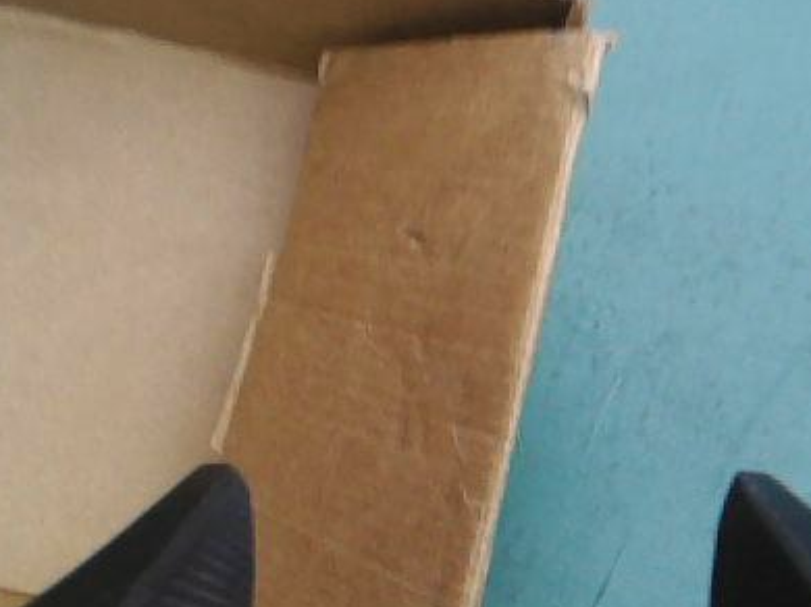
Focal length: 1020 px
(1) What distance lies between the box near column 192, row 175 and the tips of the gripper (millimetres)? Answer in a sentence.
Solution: It's 222 mm.
